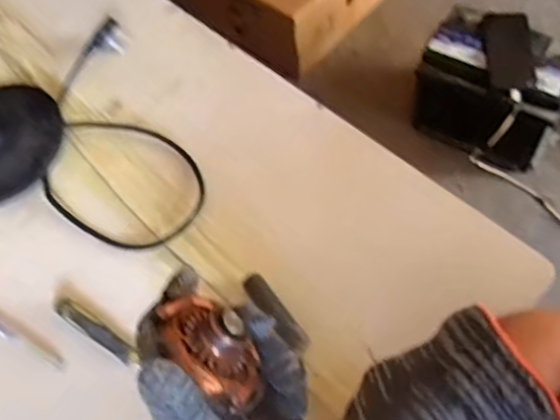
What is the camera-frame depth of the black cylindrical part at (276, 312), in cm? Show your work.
Opposite edges: (246, 277), (305, 351)
True span parallel to the image plane ≈ 7.9 cm
Apparent span = sqrt((305 - 246)^2 + (351 - 277)^2) = 95 px
Focal length ≈ 630 px
Distance from the camera = focal length * true span / apparent span = 630 * 7.9 / 95 = 52.4 cm
